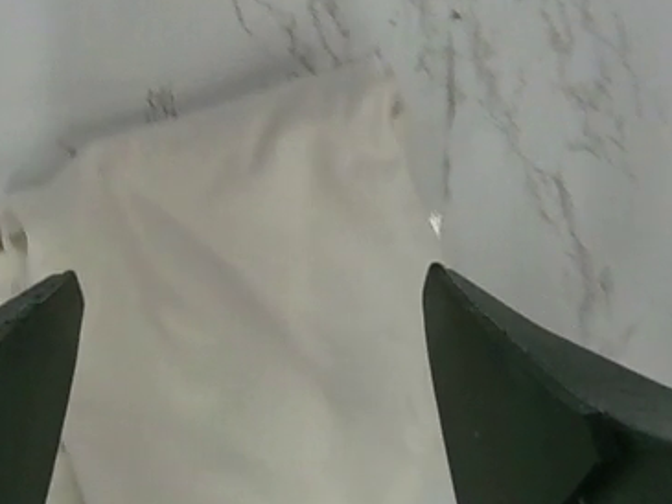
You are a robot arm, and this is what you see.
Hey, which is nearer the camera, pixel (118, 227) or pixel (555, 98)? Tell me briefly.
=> It looks like pixel (118, 227) is nearer.
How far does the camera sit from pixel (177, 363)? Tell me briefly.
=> Around 0.310 meters.
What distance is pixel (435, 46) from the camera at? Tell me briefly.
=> Its depth is about 0.375 meters.
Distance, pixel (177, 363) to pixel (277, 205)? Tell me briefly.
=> The distance is about 0.082 meters.
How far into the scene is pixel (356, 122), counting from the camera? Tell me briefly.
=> Close to 0.337 meters.
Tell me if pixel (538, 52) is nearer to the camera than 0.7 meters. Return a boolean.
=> true
